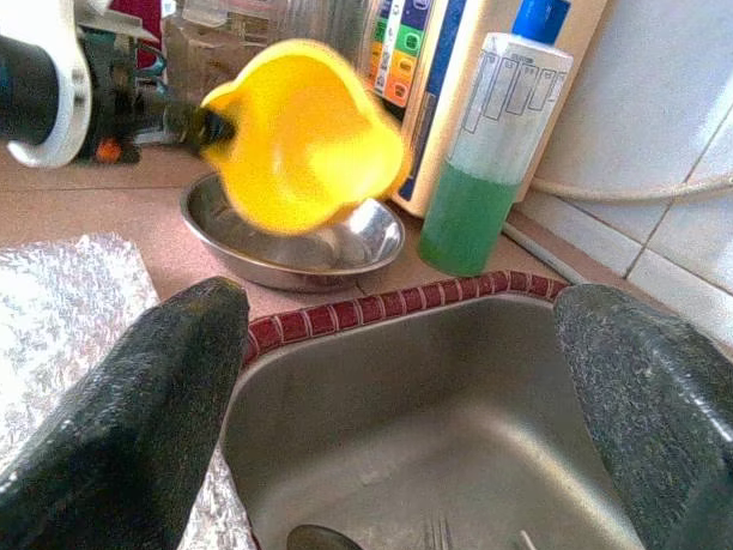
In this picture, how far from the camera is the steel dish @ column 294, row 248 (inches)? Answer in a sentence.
Looking through the camera, the steel dish @ column 294, row 248 is about 14.5 in away.
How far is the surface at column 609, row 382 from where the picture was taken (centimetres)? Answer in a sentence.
From where the picture was taken, the surface at column 609, row 382 is about 8.0 cm away.
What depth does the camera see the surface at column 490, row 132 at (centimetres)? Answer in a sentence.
The distance from the camera to the surface at column 490, row 132 is 32.9 cm.
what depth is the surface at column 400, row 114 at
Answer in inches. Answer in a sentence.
Along the camera's viewing axis, the surface at column 400, row 114 is 16.0 in out.
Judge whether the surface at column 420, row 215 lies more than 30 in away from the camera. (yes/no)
No
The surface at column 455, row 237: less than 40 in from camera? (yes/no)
Yes
